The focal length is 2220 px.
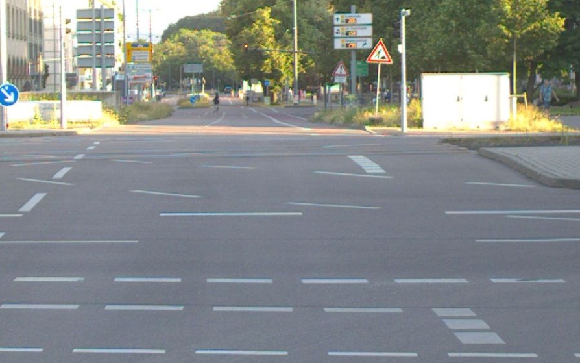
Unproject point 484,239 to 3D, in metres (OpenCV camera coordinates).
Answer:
(1.74, 0.51, 19.95)

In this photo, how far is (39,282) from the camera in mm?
16252

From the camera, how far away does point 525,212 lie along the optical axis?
2291 cm

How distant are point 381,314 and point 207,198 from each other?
11048mm

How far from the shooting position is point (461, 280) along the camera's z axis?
652 inches

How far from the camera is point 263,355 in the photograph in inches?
489

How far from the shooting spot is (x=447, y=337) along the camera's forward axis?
13.3 metres

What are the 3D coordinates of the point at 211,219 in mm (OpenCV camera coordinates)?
(-786, 373, 22311)

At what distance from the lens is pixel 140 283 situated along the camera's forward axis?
53.2 ft

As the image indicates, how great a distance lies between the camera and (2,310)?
14.5 metres

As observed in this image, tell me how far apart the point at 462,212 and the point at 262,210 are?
2154mm

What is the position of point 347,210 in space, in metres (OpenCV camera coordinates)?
(0.60, 0.30, 23.46)

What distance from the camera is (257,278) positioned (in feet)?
54.8

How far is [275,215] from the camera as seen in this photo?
22.7m
